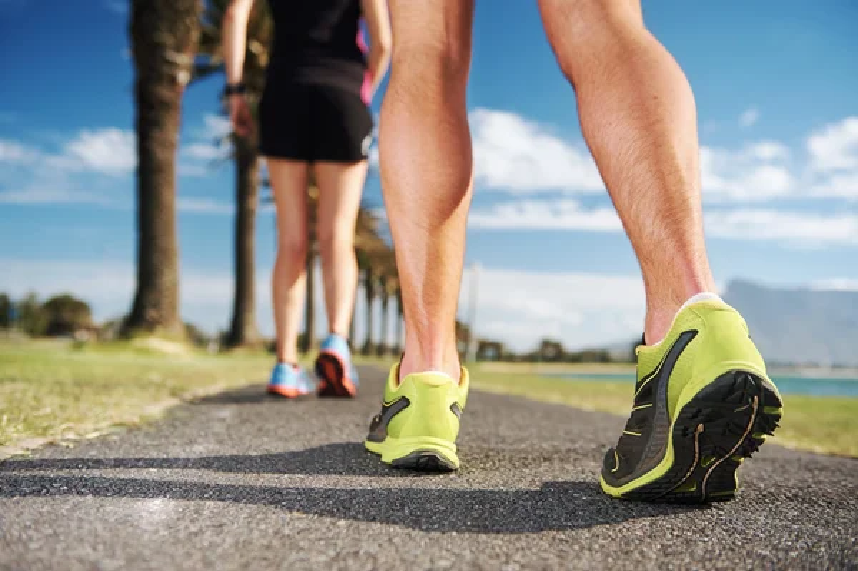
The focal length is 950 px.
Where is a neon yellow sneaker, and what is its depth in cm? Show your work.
Location: (694, 411)
Edge pixels: (652, 500), (738, 314)
Apparent size = sqrt((738 - 652)^2 + (500 - 314)^2) = 205 px
Physical size ≈ 20.2 cm
Distance from the camera = focal length * physical size / apparent size = 950 * 20.2 / 205 = 93.6 cm
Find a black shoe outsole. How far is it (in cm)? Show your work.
Location: (715, 440)
Edge pixels: (665, 501), (765, 379)
Apparent size = sqrt((765 - 665)^2 + (501 - 379)^2) = 158 px
Physical size ≈ 15.3 cm
Distance from the camera = focal length * physical size / apparent size = 950 * 15.3 / 158 = 92.0 cm
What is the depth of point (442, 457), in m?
1.05
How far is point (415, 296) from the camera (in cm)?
110.6
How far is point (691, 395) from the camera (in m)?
0.93
